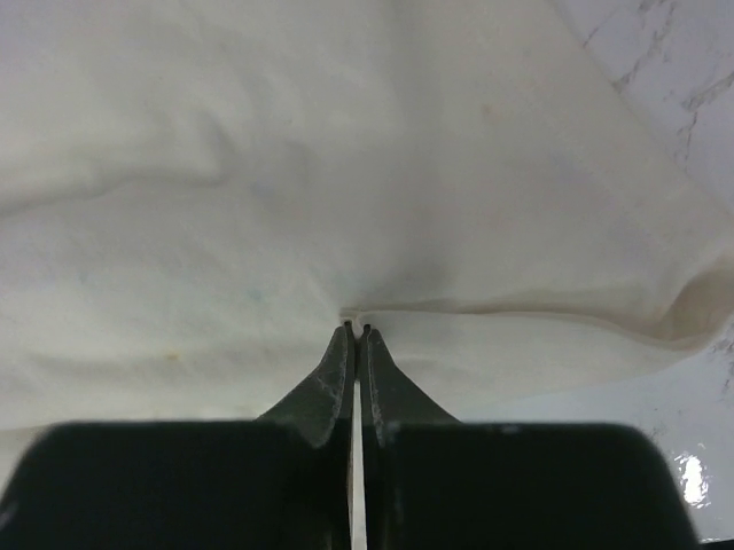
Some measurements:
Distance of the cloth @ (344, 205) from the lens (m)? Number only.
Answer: 0.15
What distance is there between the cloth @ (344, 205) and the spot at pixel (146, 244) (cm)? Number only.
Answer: 7
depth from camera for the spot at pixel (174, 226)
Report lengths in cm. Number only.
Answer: 15
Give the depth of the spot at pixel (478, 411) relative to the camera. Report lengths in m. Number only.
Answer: 0.18
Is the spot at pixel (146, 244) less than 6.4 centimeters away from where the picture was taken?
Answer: No
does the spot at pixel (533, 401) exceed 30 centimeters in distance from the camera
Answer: No
